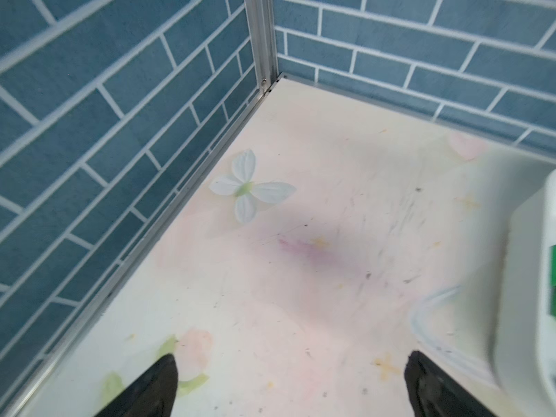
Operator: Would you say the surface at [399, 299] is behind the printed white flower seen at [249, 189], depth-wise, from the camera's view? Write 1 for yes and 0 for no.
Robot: 0
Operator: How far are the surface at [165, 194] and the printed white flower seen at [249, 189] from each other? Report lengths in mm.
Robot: 140 mm
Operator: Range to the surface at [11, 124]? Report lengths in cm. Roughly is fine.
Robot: 20 cm
